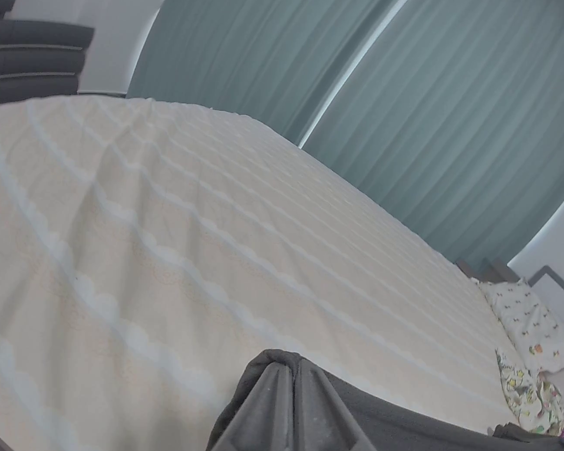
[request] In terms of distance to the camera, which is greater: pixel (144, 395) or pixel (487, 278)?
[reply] Between pixel (144, 395) and pixel (487, 278), the more distant from the lens is pixel (487, 278).
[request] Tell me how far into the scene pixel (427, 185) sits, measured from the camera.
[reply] By my estimate, pixel (427, 185) is 1.29m from the camera.
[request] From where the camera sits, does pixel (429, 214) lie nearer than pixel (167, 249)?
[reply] No.
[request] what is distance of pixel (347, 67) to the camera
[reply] Pixel (347, 67) lies at roughly 1.17m from the camera.
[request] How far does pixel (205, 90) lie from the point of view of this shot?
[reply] The estimated depth of pixel (205, 90) from the camera is 1.45m.
